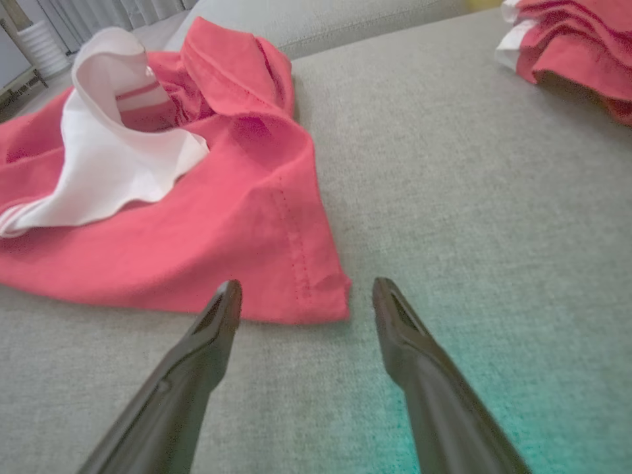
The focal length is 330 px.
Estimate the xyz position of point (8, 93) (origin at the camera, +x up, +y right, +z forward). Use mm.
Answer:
(985, -2094, 2121)

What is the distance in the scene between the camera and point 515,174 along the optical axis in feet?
0.477

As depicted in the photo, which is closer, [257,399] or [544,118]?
[257,399]

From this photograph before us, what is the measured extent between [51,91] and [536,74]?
10.016ft

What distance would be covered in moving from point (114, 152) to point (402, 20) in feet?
1.590

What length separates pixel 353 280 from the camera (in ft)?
0.415

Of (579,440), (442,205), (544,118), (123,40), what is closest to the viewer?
(579,440)

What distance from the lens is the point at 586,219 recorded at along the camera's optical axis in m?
0.124

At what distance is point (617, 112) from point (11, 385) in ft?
0.976

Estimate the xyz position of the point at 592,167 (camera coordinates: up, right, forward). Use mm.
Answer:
(29, 115, 139)

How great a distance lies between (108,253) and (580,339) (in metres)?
0.193

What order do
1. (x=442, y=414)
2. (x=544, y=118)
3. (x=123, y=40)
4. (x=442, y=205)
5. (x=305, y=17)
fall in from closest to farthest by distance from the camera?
1. (x=442, y=414)
2. (x=442, y=205)
3. (x=544, y=118)
4. (x=123, y=40)
5. (x=305, y=17)

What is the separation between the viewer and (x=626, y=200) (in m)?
0.126

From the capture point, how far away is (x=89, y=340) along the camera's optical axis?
0.443 feet

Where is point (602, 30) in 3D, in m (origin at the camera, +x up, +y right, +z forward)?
(0.086, 0.118, 0.139)

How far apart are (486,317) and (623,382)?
0.128ft

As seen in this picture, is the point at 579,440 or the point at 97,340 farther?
the point at 97,340

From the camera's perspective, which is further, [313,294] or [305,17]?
[305,17]

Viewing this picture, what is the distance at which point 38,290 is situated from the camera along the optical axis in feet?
0.488

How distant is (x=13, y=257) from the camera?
6.42 inches

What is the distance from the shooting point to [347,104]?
0.708 feet

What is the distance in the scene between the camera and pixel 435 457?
5.9cm

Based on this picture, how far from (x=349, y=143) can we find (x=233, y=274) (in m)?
0.102
